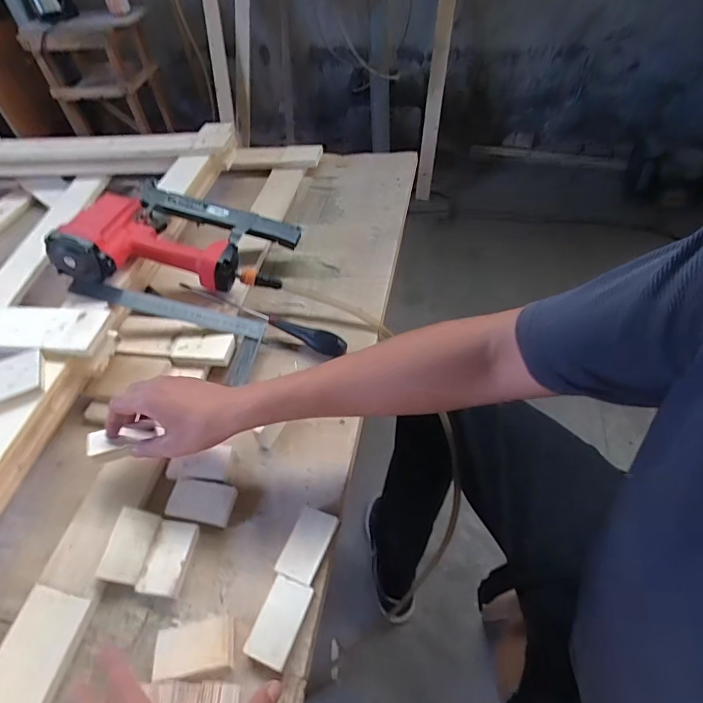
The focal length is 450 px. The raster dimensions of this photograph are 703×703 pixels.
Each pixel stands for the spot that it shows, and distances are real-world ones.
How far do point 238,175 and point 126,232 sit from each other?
0.40 metres

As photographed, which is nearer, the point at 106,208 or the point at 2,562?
the point at 2,562

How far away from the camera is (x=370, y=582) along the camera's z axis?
1043mm

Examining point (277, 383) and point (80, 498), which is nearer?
point (277, 383)

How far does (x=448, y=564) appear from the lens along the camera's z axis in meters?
1.07

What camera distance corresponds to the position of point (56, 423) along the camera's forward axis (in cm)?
58.0

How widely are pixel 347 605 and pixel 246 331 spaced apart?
0.71 meters

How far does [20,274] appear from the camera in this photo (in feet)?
2.75

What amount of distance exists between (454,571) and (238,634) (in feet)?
2.48

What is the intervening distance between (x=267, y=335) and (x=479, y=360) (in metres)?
0.38

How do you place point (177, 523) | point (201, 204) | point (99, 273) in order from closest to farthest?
1. point (177, 523)
2. point (99, 273)
3. point (201, 204)

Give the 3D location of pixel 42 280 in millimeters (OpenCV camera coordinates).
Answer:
(-633, -145, 917)

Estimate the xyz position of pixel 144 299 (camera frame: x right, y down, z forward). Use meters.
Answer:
(-0.311, -0.078, 0.671)

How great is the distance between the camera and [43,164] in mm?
1096

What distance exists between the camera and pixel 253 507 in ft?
1.70

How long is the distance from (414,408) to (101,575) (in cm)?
36.2

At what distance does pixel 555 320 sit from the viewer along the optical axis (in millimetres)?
342

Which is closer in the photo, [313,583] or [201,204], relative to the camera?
[313,583]

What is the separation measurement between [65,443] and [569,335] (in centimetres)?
61.9

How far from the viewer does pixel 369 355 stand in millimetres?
442

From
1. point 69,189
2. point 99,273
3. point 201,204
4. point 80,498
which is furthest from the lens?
point 69,189

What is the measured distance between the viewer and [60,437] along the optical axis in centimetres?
60.0

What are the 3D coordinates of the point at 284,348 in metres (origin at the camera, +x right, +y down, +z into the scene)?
(-0.101, -0.005, 0.671)
